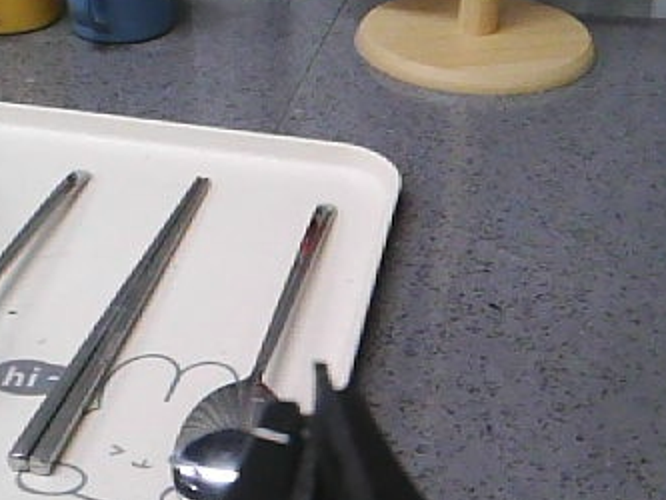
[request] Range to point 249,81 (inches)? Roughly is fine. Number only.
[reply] 23
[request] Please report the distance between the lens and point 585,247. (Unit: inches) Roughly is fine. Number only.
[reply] 17
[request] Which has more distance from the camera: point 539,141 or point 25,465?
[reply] point 539,141
